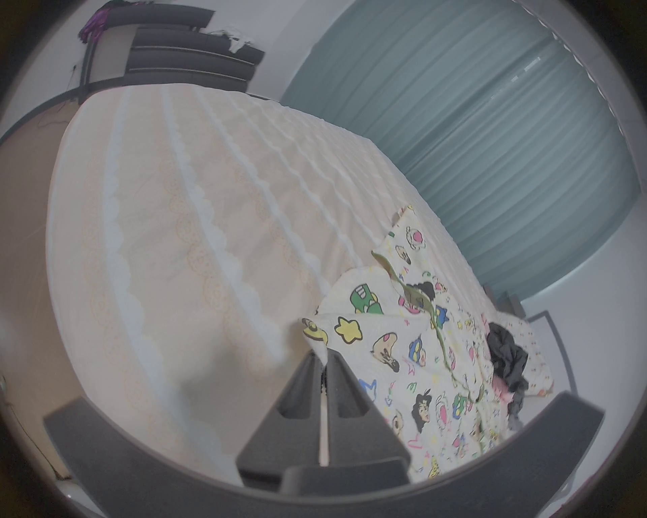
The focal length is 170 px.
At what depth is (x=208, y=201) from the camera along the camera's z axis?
0.469ft

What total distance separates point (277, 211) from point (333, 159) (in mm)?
293

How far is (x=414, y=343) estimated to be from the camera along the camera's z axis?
0.618ft

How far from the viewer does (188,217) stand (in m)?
0.124

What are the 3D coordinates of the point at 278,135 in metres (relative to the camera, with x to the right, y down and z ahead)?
(-0.089, -0.250, 0.304)

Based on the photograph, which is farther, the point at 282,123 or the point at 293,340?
the point at 282,123

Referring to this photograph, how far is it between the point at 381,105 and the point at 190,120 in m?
1.638

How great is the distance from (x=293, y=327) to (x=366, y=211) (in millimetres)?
269

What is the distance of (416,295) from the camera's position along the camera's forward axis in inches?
9.41

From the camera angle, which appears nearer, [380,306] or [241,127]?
[380,306]

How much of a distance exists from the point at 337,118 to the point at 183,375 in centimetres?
196.9

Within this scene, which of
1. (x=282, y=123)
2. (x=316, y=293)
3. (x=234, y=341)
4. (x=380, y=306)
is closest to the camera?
(x=234, y=341)

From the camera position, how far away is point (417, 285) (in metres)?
0.253

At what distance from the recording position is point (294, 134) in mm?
350

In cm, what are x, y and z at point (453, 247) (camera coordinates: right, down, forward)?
(76.0, -6.9, 87.2)

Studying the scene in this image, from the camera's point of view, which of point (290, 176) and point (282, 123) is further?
point (282, 123)

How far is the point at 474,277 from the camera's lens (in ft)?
3.136

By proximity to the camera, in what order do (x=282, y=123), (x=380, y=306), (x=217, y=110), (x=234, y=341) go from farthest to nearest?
(x=282, y=123) > (x=217, y=110) > (x=380, y=306) > (x=234, y=341)

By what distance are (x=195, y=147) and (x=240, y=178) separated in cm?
7.7

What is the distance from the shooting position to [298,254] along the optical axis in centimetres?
17.8

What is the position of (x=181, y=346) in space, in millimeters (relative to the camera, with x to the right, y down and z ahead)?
(-87, 53, 82)

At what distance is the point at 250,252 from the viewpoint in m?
0.145

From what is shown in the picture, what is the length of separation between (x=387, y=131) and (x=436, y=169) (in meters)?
0.536
